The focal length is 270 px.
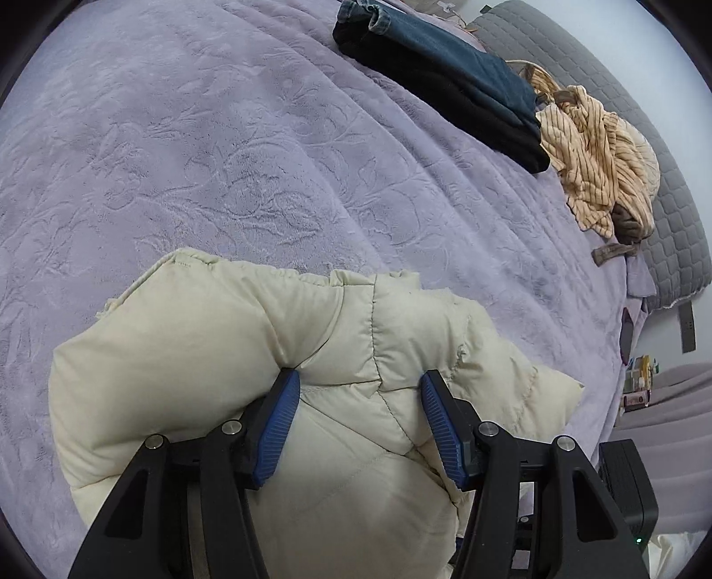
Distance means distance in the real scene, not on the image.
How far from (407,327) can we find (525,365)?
0.064 m

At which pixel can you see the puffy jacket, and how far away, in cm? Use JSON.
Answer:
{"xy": [249, 338], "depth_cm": 9.0}

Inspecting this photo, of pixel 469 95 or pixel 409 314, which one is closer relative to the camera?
pixel 409 314

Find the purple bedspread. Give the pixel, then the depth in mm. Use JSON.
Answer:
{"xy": [187, 147], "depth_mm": 146}

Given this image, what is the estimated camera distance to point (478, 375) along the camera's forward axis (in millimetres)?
110

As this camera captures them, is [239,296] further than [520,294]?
No

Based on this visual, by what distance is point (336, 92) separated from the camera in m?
0.228

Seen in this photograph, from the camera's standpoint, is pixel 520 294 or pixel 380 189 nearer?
pixel 380 189

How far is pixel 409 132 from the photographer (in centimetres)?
25.9

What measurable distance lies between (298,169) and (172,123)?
0.383ft

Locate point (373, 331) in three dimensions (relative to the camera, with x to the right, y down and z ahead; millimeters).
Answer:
(6, 11, 111)

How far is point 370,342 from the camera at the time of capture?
0.110 meters

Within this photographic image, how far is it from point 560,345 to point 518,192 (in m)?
0.234

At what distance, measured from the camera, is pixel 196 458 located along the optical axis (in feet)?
0.192

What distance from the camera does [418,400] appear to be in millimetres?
110

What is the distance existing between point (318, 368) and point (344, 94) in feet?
0.920

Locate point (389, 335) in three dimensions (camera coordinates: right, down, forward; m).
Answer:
(0.012, 0.012, 0.110)

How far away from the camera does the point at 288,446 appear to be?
9.2 centimetres

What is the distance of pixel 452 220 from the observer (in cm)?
24.4
